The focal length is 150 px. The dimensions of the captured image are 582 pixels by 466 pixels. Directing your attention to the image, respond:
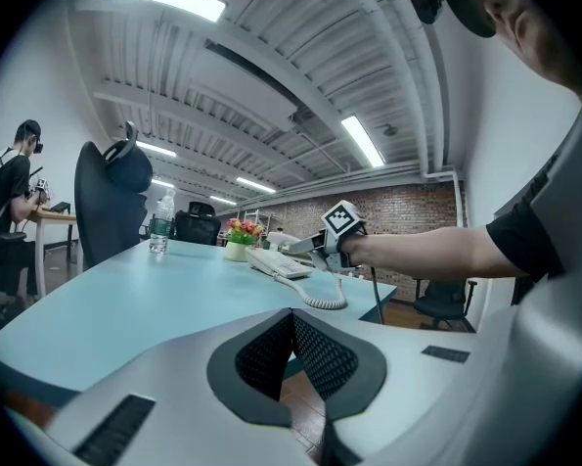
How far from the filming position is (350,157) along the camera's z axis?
3.030 metres

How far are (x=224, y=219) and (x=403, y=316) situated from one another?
595.7cm

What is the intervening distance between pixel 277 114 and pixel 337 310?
2.464m

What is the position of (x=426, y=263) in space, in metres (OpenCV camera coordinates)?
(0.265, 0.060, 0.222)

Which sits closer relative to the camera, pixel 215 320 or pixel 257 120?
pixel 215 320

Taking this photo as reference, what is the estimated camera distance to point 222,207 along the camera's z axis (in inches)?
216.46

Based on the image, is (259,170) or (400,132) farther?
(259,170)

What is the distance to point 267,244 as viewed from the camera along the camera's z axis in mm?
775

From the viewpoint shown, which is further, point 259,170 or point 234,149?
point 259,170

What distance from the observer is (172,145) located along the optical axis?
2.866m

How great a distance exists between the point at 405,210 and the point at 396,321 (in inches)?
93.21

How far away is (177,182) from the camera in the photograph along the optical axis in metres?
4.269

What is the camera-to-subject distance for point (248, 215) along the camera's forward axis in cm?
545.0

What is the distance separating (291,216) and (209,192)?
10.680 feet

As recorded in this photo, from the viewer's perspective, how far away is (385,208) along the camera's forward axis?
123.39 inches

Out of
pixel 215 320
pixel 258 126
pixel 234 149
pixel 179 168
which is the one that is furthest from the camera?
pixel 179 168

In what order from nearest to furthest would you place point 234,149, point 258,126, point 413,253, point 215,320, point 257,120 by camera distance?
point 215,320 < point 413,253 < point 257,120 < point 258,126 < point 234,149

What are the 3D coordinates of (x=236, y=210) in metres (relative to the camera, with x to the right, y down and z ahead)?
(-2.130, -0.859, 5.537)

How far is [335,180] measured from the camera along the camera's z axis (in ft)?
11.764

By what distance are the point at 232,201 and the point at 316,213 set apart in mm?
3407

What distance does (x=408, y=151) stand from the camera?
7.879 ft

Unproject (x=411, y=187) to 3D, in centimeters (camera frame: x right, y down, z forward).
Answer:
(280.2, -108.1, 279.2)

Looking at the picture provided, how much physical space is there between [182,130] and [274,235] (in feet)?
12.524
